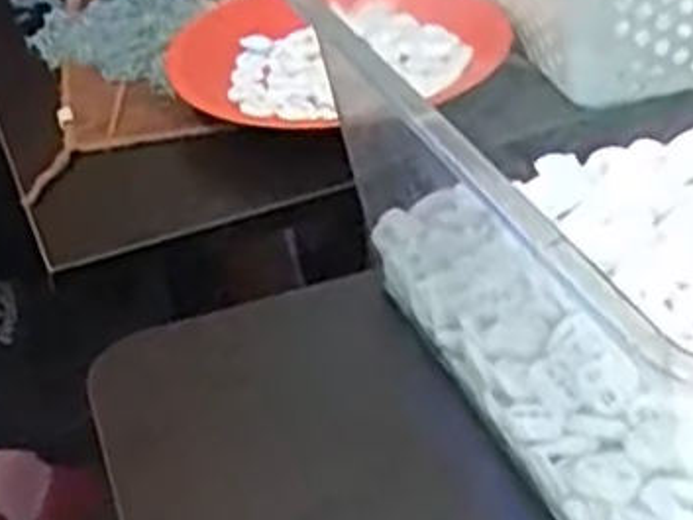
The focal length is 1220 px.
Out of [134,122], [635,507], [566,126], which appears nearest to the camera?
[635,507]

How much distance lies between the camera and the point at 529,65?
69.6 centimetres

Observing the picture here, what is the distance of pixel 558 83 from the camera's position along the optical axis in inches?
27.11

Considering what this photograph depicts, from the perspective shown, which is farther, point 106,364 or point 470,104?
point 470,104

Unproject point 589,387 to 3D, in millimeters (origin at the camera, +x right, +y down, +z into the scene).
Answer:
(88, 46, 447)

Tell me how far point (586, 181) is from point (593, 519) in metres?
0.195

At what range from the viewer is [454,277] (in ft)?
1.648

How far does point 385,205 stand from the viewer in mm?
545

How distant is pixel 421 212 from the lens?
0.536 meters

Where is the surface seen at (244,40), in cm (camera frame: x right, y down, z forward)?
(-6.4, -13.7, 75.3)

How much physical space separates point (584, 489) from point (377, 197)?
0.617 feet

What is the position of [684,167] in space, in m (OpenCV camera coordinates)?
(0.154, -0.042, 0.563)

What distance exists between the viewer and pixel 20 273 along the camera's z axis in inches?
37.68

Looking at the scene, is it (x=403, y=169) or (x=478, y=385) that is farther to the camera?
(x=403, y=169)

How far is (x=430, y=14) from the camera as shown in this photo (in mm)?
783

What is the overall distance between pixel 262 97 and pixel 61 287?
261mm

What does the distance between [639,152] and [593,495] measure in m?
0.219

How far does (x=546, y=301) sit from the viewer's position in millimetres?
485

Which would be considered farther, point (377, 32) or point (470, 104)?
point (377, 32)

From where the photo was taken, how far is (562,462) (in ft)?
1.377

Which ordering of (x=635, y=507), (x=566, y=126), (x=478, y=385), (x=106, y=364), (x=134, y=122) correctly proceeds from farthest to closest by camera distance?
1. (x=134, y=122)
2. (x=566, y=126)
3. (x=106, y=364)
4. (x=478, y=385)
5. (x=635, y=507)

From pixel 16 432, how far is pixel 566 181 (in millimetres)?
562

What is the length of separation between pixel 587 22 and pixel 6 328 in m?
0.520
